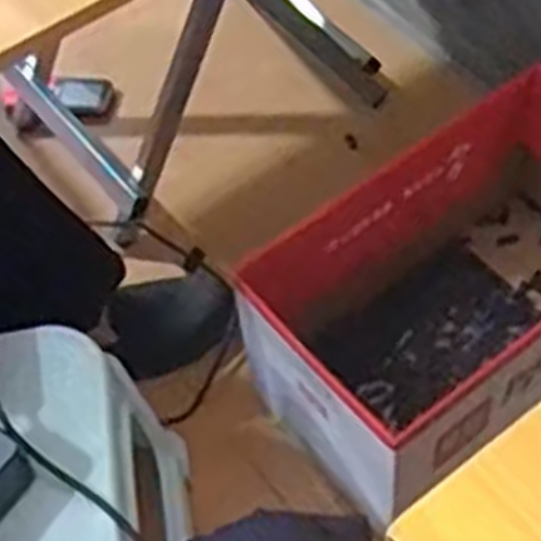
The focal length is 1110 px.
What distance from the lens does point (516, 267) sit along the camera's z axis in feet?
3.79

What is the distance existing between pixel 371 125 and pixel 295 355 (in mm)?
428

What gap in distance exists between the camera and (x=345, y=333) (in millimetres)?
1113

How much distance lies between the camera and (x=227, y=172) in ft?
4.24

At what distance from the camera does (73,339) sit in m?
0.88

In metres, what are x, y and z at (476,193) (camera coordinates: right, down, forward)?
(0.211, -0.080, 1.129)

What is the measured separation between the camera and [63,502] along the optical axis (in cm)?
78.9

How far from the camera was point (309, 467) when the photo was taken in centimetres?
107.6

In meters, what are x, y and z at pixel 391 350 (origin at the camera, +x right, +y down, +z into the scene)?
(0.121, 0.079, 1.120)

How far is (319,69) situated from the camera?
1365 mm

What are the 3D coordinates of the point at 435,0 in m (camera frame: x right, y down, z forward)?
(0.203, -0.330, 1.327)

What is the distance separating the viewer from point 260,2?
1.32m

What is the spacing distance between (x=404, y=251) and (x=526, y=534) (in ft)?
2.06

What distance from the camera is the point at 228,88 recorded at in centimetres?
141.8
